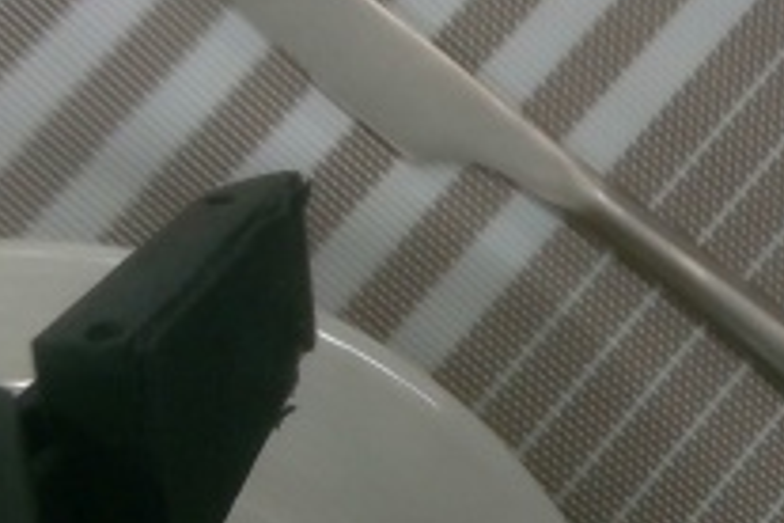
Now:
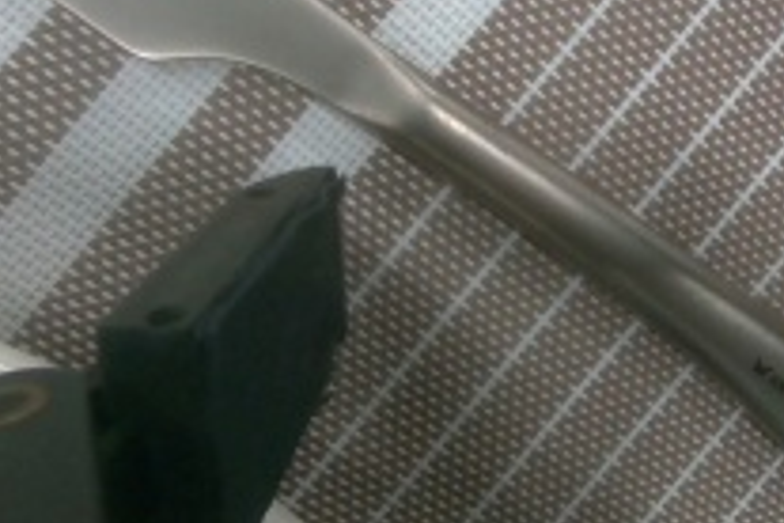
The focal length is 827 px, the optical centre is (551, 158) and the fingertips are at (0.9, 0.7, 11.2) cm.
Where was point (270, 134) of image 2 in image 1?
[486, 213]
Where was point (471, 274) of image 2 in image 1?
[622, 322]
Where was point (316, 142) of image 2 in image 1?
[517, 219]
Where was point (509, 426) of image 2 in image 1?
[647, 444]
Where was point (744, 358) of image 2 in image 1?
out of view
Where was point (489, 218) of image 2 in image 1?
[636, 279]
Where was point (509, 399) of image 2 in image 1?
[648, 422]
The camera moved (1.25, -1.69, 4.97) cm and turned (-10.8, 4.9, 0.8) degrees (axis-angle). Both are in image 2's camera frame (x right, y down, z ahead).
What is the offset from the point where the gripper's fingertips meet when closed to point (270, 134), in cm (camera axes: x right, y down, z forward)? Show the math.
In image 1: (486, 213)
Lens distortion: small
With the camera's turn undone = (486, 213) rotated by (10.8, -4.9, -0.8) degrees = (413, 58)
Disparity in x = 413 − 270 = 143 px
Pixels from centre = 413 − 551 = -138 px
Depth = (focal length × move right − pixels from centre × move ahead) / disparity = (827 × 1.25 − (-138) × 4.97) / 143 = (1033.75 − (-685.86)) / 143 = 1719.61 / 143 = 12.0 cm
Right of the camera = (x − centre x) × depth / focal length = (270 − 551) × 12.0 / 827 = -4.1 cm
Down from the camera = (y − centre y) × depth / focal length = (134 − 158) × 12.0 / 827 = -0.3 cm
Offset = (right, down, depth) − fingertips = (-4.1, -0.3, 12.0) − (0.9, 0.7, 11.2) = (-5.0, -1.0, 0.8) cm
Would the fingertips close on that exact spot? maybe
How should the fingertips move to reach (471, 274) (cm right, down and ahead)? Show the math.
In image 1: (622, 322)
Lens distortion: small
With the camera's turn undone = (622, 322) rotated by (10.8, -4.9, -0.8) degrees = (551, 163)
Disparity in y = 163 − 274 = -111 px
Pixels from centre = 163 − 158 = 5 px
Depth = (focal length × move down − pixels from centre × move ahead) / disparity = (827 × (-1.69) − 5 × 4.97) / (-111) = (-1397.63 − 24.85) / (-111) = -1422.48 / (-111) = 12.8 cm
Right of the camera = (x − centre x) × depth / focal length = (471 − 551) × 12.8 / 827 = -1.2 cm
Down from the camera = (y − centre y) × depth / focal length = (274 − 158) × 12.8 / 827 = 1.8 cm
Offset = (right, down, depth) − fingertips = (-1.2, 1.8, 12.8) − (0.9, 0.7, 11.2) = (-2.1, 1.1, 1.6) cm
Would the fingertips close on that exact spot? maybe
